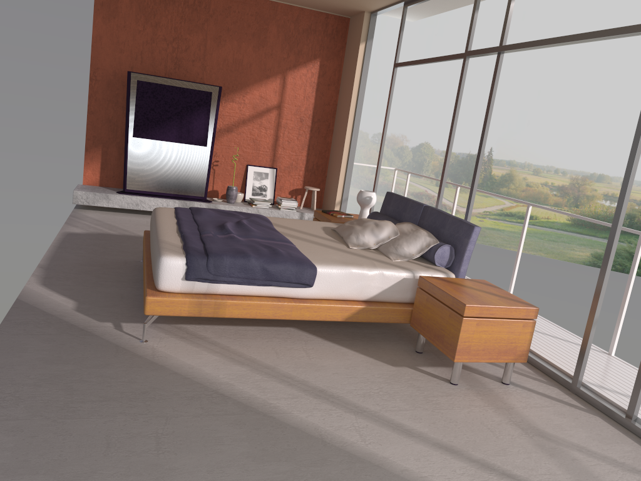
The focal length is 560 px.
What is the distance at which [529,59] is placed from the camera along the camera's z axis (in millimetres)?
22350

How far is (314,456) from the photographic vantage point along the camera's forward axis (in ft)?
8.54

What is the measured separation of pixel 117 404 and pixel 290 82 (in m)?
6.25

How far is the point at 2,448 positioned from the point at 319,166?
6712 mm

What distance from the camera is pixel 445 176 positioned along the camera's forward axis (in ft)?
18.3

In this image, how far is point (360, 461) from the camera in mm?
2612

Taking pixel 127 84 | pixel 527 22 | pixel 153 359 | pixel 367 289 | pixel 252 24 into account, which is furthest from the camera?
pixel 527 22

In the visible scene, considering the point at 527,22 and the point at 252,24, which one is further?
the point at 527,22

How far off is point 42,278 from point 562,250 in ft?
72.2

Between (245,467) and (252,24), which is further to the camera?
(252,24)

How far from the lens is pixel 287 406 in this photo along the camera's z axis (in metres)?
3.02

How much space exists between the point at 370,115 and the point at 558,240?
9647 mm

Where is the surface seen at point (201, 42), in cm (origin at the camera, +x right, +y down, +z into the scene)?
(-165, -274, 767)

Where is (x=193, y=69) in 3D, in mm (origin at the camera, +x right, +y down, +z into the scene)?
(-1771, -2372, 7718)

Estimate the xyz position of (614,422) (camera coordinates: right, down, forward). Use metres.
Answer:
(1.81, 1.12, 3.43)

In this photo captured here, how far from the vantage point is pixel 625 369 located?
13.7 ft

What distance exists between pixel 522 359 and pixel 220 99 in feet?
17.9

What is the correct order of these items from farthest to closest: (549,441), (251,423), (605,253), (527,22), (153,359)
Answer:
(527,22)
(605,253)
(153,359)
(549,441)
(251,423)

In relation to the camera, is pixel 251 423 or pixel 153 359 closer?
pixel 251 423

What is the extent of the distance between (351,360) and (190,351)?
107 cm

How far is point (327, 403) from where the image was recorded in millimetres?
3130

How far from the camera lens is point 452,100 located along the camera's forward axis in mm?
23663

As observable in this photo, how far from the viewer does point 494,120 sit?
2315 centimetres
